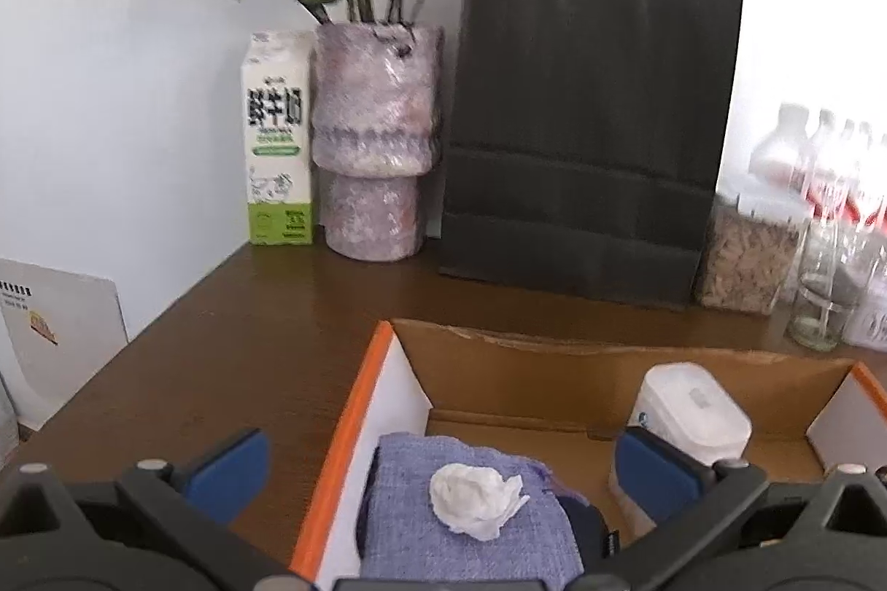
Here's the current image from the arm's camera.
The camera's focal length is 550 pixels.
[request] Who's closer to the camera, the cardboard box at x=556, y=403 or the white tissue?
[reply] white tissue
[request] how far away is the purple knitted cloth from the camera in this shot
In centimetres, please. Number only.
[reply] 21.2
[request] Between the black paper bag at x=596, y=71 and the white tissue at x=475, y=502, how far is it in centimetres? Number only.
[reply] 38.4
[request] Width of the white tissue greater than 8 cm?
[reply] No.
